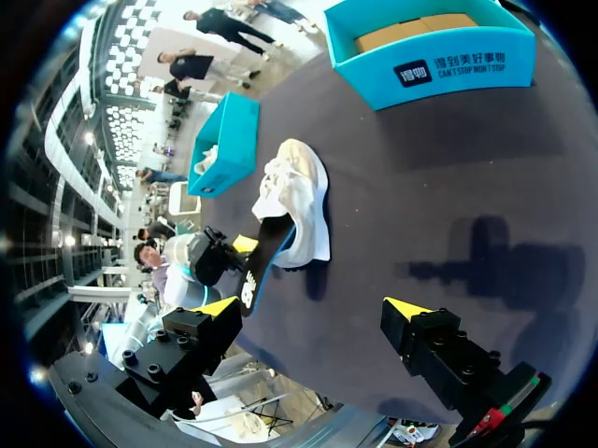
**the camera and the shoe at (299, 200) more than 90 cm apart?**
No.

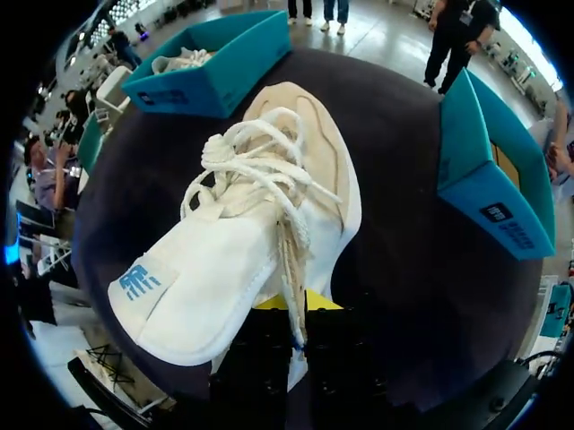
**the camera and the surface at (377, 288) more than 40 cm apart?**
No.

